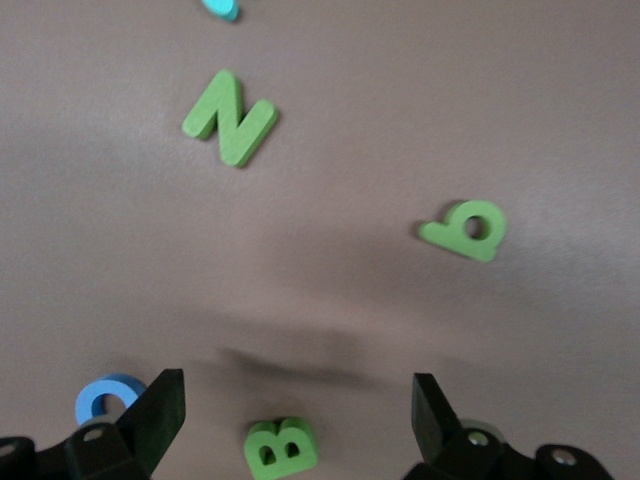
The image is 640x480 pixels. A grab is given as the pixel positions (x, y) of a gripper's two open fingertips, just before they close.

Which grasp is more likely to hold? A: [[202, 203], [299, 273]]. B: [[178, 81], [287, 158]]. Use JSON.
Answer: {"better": "B", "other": "misses"}

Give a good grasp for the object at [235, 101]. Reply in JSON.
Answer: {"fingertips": [[182, 84], [281, 158]]}

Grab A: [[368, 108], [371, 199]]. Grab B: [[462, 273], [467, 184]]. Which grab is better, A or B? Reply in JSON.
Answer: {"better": "B", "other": "misses"}

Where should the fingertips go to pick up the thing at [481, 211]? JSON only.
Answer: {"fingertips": [[439, 272], [481, 174]]}

